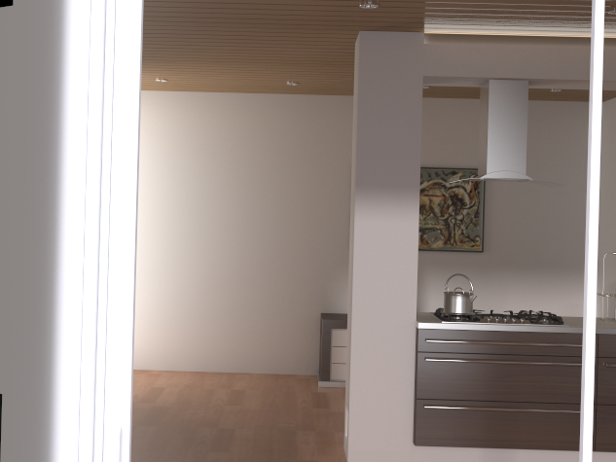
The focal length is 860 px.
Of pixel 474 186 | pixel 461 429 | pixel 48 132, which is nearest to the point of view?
pixel 48 132

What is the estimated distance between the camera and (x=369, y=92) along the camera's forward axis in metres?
5.37

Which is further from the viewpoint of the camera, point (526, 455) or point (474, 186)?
point (474, 186)

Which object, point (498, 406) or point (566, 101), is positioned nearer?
point (498, 406)

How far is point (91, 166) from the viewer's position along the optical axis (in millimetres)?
1918

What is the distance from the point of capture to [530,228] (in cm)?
836

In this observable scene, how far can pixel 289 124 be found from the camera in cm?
829

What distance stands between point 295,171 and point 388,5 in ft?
12.2

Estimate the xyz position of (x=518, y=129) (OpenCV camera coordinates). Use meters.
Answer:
(1.32, -0.64, 5.46)

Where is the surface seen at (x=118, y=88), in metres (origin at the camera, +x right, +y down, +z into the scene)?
(-0.43, -0.33, 1.94)

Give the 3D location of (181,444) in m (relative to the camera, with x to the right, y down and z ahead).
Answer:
(-0.84, 1.42, 5.74)

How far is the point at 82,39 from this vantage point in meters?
1.91

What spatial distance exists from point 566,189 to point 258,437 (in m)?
4.11

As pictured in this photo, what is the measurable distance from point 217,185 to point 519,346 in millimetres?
3840

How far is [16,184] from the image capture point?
1911mm

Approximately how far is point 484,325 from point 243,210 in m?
3.51

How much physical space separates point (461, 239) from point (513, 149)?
9.63 ft

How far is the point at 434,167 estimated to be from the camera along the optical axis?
830 centimetres

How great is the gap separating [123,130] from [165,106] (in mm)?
6471

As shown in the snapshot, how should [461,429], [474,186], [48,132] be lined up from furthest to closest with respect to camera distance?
[474,186] > [461,429] > [48,132]

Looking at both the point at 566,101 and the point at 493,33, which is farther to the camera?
the point at 566,101

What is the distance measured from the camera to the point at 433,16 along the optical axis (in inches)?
194

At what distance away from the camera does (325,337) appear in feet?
25.6
